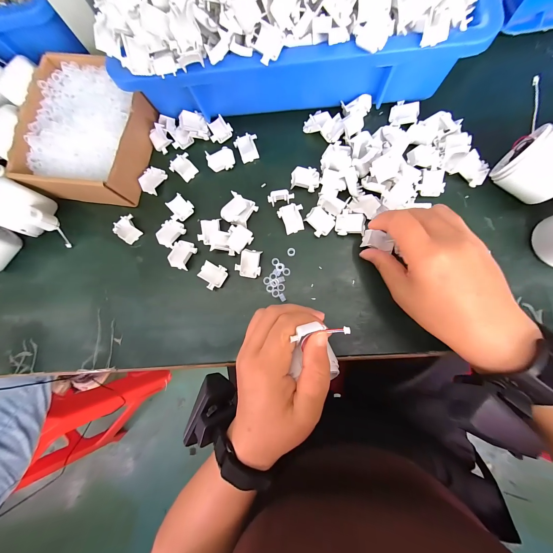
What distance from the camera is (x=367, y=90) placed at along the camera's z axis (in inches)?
10.68

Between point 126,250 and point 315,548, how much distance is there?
346mm

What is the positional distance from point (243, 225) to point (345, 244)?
0.393 feet

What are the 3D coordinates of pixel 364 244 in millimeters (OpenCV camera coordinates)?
(99, -36, 266)

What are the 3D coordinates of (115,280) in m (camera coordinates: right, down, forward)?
(-0.204, 0.005, 0.301)

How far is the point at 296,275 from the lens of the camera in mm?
274

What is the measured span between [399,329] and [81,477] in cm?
146.9

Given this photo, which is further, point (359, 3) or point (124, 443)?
point (124, 443)

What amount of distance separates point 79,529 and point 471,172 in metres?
1.757

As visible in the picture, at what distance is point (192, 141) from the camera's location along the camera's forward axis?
311 millimetres

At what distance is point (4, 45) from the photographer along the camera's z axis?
0.302 m

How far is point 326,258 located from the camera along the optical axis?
271 millimetres

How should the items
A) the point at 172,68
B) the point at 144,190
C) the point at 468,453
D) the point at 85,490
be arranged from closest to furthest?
the point at 172,68, the point at 144,190, the point at 468,453, the point at 85,490

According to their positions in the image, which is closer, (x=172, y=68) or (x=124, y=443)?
(x=172, y=68)

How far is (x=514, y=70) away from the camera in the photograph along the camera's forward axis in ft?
0.923

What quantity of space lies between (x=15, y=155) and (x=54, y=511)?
1.453m

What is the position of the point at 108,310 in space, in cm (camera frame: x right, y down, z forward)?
(-20.5, 4.1, 28.9)

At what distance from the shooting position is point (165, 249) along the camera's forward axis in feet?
0.961

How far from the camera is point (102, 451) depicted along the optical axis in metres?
0.996

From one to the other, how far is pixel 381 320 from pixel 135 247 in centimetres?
30.8

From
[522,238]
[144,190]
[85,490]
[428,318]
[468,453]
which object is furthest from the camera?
[85,490]

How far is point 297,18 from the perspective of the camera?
0.697 ft

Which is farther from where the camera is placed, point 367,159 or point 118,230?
point 118,230
